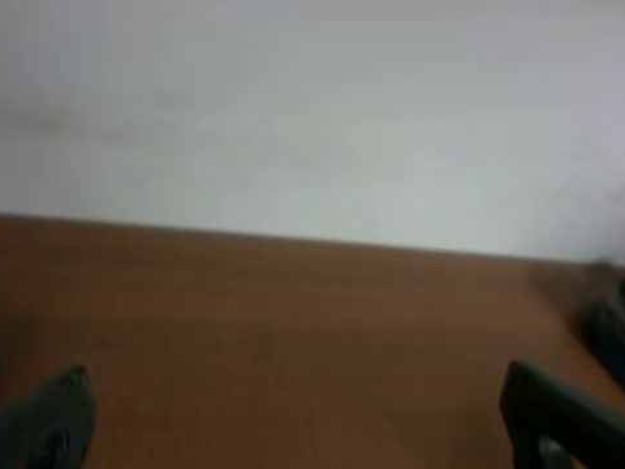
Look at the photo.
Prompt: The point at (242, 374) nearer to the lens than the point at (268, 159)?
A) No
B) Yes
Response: B) Yes

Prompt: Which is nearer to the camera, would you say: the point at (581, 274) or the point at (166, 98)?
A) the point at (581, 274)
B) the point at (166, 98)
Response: B) the point at (166, 98)

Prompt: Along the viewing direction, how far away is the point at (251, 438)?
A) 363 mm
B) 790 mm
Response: A) 363 mm

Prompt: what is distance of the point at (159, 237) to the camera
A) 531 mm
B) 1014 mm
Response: A) 531 mm

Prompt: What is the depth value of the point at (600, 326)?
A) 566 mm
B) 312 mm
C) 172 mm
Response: A) 566 mm

